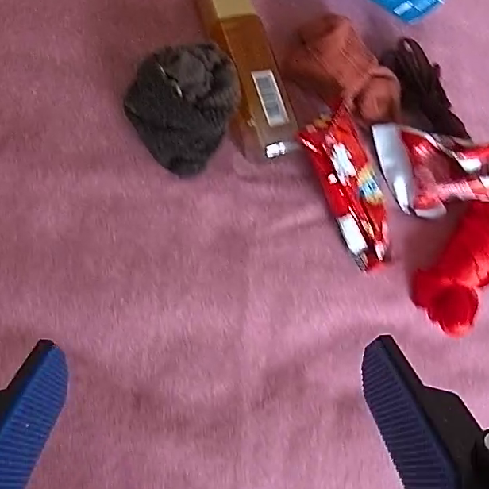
### For someone standing across from the camera and looking straight back at it, is the crumpled red-and-silver wrapper at [451, 166] to the left or right of the small amber bottle at [249, 80]?
left

### Suppose the small amber bottle at [249, 80] gets towed away from the red candy wrapper at [352, 186]. Which side of the small amber bottle at [249, 80] is at the front, right or left?
left

### With y pointing up, when moving the mouse from the crumpled red-and-silver wrapper at [451, 166] to the small amber bottle at [249, 80], is the vertical offset negative or positive?
positive

### Turn the image a quarter turn anticlockwise: which of the small amber bottle at [249, 80] or the red candy wrapper at [352, 186] is then nearer the right-hand edge?
the red candy wrapper

### In image pixel coordinates, with x growing rightward, does the crumpled red-and-silver wrapper at [451, 166] have a larger x value than the red candy wrapper at [352, 186]?
yes

